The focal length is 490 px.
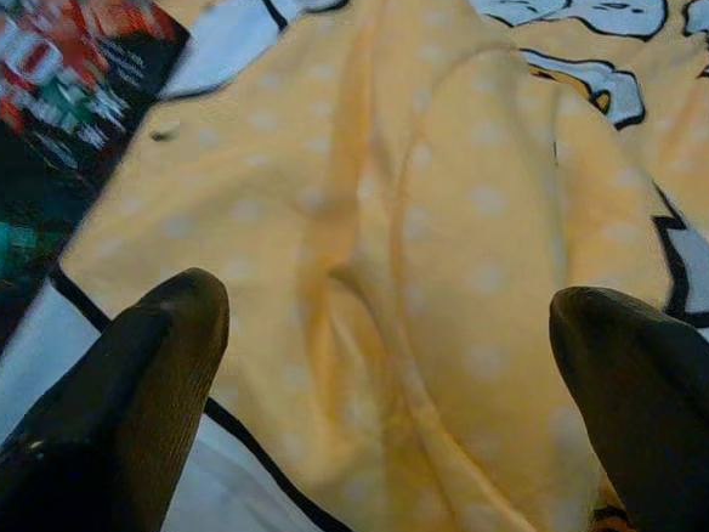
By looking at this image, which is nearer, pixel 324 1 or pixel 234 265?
pixel 234 265

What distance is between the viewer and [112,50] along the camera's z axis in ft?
0.802

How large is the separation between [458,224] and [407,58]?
8.9 centimetres

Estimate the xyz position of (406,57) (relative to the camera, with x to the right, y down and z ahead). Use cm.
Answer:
(2.3, -9.1, 21.2)

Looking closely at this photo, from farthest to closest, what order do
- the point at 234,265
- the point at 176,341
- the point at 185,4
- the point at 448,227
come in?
the point at 185,4, the point at 234,265, the point at 448,227, the point at 176,341

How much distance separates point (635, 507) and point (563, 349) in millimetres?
31

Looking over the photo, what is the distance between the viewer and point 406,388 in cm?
17.0

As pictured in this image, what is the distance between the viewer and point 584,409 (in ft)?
0.310

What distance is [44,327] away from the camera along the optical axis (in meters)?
0.191

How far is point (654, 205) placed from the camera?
7.08 inches

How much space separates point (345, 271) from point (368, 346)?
2.9 cm

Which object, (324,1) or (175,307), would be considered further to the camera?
(324,1)

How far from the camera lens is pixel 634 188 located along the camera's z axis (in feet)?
0.603

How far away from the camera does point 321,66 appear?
0.792 feet

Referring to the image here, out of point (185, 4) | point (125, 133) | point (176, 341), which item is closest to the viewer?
point (176, 341)

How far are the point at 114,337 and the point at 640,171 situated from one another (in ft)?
0.653

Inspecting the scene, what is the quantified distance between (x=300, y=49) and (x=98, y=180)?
119mm

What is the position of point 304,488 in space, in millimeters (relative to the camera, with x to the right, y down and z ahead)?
(-18, 78, 173)

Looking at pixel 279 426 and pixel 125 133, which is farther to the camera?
pixel 125 133

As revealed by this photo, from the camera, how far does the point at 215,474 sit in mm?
184

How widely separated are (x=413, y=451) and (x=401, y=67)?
156 millimetres

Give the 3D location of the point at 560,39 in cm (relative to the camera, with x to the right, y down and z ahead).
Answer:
(15.0, -16.4, 34.8)

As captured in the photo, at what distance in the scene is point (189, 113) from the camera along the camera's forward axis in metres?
0.238
